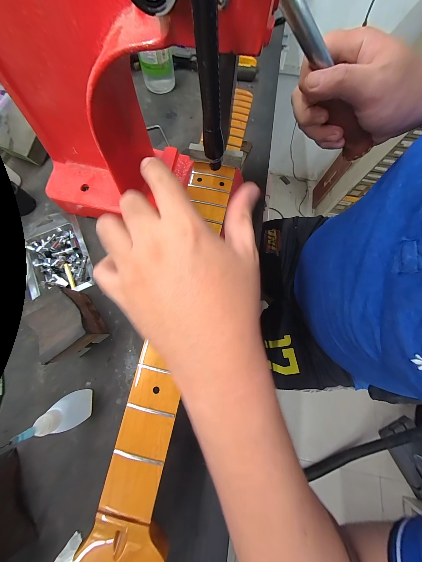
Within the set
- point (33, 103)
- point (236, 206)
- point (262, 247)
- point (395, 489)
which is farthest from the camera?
point (395, 489)

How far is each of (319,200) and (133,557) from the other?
1.454 meters

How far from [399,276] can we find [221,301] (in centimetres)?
20.9

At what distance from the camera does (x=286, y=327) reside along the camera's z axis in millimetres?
431

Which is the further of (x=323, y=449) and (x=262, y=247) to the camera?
(x=323, y=449)

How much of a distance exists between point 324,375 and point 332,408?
2.886 feet

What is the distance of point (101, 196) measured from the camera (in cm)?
26.6

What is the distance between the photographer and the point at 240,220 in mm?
147

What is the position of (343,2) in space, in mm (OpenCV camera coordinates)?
(472, -993, 649)

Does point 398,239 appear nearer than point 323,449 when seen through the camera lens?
Yes

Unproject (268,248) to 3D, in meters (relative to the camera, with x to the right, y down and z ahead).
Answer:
(0.146, -0.082, 0.461)

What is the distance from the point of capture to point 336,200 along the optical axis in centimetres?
103.3

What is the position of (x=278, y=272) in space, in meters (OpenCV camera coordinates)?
(0.169, -0.022, 0.454)

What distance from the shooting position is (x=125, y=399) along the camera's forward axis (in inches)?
8.97

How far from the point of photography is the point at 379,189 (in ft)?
0.774

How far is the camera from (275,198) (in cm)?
125.7

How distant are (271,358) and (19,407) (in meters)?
0.421

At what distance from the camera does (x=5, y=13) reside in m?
0.140

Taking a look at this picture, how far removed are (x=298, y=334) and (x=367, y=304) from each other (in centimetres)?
19.4

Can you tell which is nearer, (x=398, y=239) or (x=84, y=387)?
(x=398, y=239)

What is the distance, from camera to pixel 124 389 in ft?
0.766

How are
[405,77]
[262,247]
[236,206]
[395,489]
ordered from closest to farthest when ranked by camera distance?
[236,206] < [405,77] < [262,247] < [395,489]

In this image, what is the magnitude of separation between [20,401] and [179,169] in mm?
377
